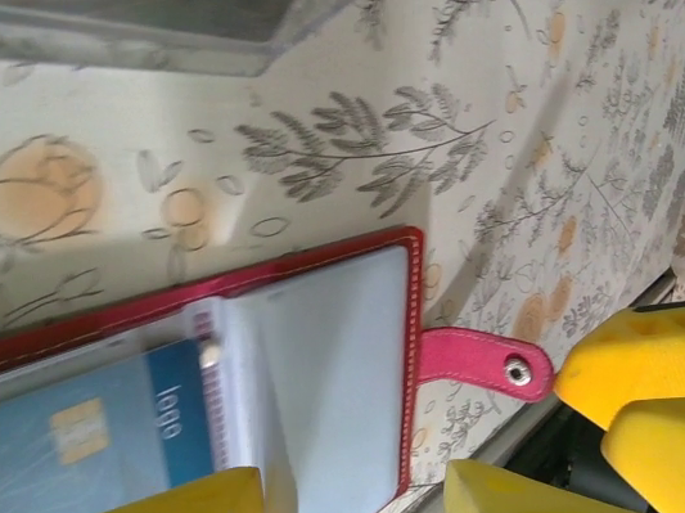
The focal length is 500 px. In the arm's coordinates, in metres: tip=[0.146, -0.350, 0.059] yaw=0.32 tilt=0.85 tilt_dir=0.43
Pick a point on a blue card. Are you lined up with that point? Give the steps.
Blue card: at (71, 433)
Going straight down, the gripper lands at: (237, 417)
Offset right in the picture ≈ -0.034 m
Offset up in the picture ≈ 0.014 m, after correcting for the viewing angle (in raw pixels, the point is below the landing spot)
Picture right, in the arm's axes = (cos(yaw), sin(yaw)) = (cos(0.32), sin(0.32)) = (0.949, 0.315)
Picture up, in the arm's axes = (-sin(yaw), cos(yaw)) = (-0.315, 0.949)
Move = offset right × picture right + offset up × picture up = -0.034 × (0.949, 0.315) + 0.014 × (-0.315, 0.949) = (-0.037, 0.003) m
New position = tip + move = (0.146, -0.350) + (-0.037, 0.003) = (0.109, -0.347) m
Length of the move = √((-0.037)² + 0.003²) = 0.037 m
Lined up (within 0.02 m)? 0.037 ≥ 0.02, so no
